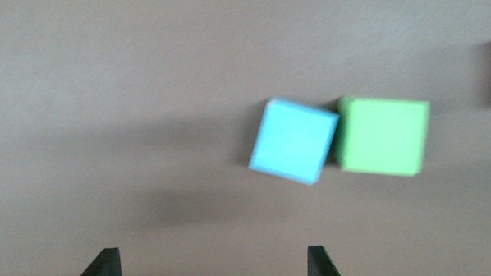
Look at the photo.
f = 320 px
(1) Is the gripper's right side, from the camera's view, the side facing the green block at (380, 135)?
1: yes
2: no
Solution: 1: yes
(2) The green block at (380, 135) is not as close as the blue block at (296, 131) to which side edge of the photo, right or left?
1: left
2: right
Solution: 1: left
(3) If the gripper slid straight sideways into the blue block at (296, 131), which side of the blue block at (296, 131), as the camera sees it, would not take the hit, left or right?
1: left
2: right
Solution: 2: right
